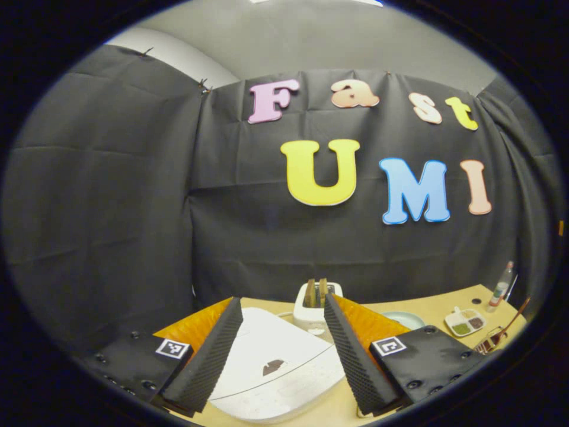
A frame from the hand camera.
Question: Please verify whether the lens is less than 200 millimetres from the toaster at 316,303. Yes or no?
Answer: No.

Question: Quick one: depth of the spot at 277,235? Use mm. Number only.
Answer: 829

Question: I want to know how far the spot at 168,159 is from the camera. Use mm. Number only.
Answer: 810

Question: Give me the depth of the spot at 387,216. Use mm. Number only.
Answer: 697

